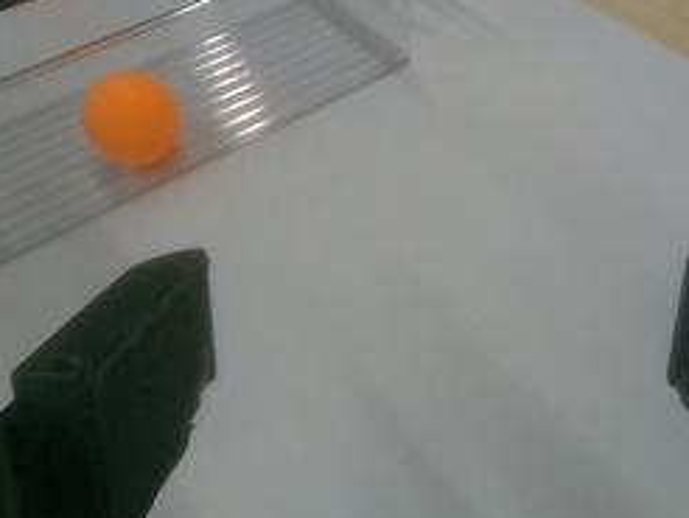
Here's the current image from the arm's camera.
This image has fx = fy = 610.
Does a 1.9 centimeters opening suffice to grasp the orange ball across its width? -> no
Say the depth of the orange ball. -> about 25.1 centimeters
